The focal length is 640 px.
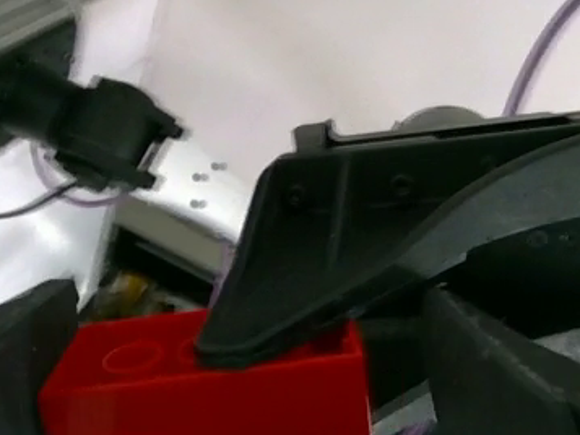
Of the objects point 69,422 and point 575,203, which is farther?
point 575,203

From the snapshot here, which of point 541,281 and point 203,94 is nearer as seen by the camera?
point 541,281

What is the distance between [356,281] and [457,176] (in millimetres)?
54

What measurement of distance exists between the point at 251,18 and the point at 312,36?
7.7cm

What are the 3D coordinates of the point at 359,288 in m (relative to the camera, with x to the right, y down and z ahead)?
(0.015, 0.015, 0.137)

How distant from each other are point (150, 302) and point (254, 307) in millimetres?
4732

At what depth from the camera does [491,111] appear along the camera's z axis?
728mm

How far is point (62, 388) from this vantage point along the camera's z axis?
0.403ft

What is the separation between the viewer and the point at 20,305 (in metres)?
0.120

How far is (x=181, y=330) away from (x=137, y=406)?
0.069 ft

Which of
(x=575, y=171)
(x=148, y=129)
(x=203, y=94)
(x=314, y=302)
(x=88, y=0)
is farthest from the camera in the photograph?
(x=203, y=94)

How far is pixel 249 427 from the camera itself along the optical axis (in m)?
0.126

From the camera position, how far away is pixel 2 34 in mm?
498

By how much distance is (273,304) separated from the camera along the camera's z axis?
13.4 centimetres

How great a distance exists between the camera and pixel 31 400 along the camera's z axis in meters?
0.120

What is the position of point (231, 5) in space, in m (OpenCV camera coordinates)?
(-0.069, -0.251, 0.754)

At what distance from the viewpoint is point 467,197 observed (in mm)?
152

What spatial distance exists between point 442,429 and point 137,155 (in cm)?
40.8

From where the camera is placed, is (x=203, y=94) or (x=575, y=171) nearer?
(x=575, y=171)

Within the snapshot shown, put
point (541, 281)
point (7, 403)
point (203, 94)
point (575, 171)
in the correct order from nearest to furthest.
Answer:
point (7, 403), point (575, 171), point (541, 281), point (203, 94)

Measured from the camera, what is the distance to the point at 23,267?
0.777 meters

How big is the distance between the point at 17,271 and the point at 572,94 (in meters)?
0.670

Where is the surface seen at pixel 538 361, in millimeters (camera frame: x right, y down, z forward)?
(37, 21, 95)
